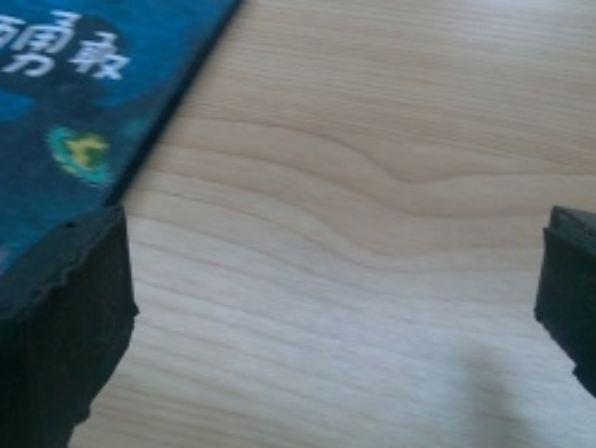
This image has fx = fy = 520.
- Could you work out the distance between the spot at pixel (281,82) and the spot at pixel (118,41) in mm? A rough figure will do.
- About 61 mm.
- Could you estimate how far the spot at pixel (281,82) is from the camera in mm? A rough figure will do.
- About 176 mm.
- What distance separates the spot at pixel (508,53) from the spot at pixel (472,183) in mm? A rough figure will do.
- About 56 mm.
- Which sits further from the lens, the spot at pixel (539,362) or the spot at pixel (118,41)?
- The spot at pixel (118,41).
- Is the spot at pixel (472,183) nearer the camera than the spot at pixel (403,1), or is it the reverse?
- The spot at pixel (472,183).
- So how far away from us is the spot at pixel (508,53) in this picture in mm? A rough figure will do.
- About 172 mm.
- Depth of the spot at pixel (331,25) from the viewer in mm? A rough figure will do.
- About 188 mm.
